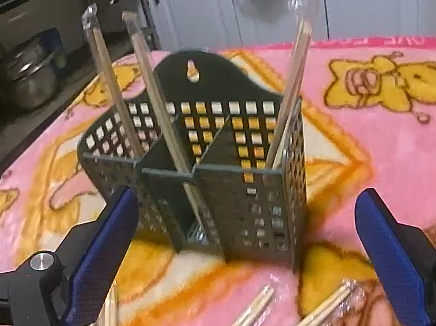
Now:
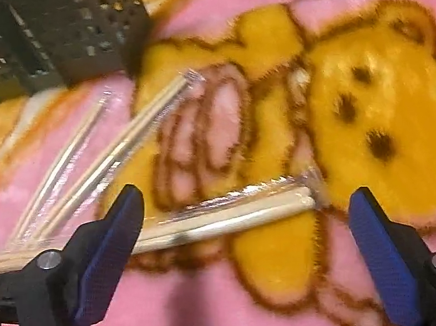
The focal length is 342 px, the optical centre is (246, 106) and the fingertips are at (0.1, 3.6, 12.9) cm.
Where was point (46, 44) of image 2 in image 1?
[221, 227]
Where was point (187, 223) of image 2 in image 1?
out of view
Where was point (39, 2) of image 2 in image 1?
[231, 199]
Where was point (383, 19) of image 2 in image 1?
out of view
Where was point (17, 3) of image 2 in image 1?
[206, 191]
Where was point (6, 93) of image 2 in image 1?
[146, 237]
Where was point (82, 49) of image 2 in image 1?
[257, 241]
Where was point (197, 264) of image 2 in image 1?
out of view
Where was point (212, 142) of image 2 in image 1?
out of view
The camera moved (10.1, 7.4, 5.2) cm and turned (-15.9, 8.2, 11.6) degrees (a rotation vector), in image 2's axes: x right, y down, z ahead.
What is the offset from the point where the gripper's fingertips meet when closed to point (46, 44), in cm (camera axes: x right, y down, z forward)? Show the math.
Match in image 1: (221, 227)
Lens distortion: too large to triangulate
Estimated depth ≈ 21.5 cm
Right of the camera ≈ -14.5 cm
Down from the camera ≈ -4.5 cm
Offset = (right, down, depth) - fingertips = (-14.5, -4.5, 21.5) - (0.1, 3.6, 12.9) = (-14.6, -8.1, 8.6) cm
If I closed now, would that point be between the fingertips? no
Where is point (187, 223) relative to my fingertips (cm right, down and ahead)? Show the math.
Match in image 1: out of view, so can't triangulate
Estimated depth ≈ 14.2 cm
Right of the camera ≈ -2.6 cm
Down from the camera ≈ 5.2 cm
Offset = (right, down, depth) - fingertips = (-2.6, 5.2, 14.2) - (0.1, 3.6, 12.9) = (-2.7, 1.6, 1.3) cm
If I closed now, would that point be between the fingertips? maybe
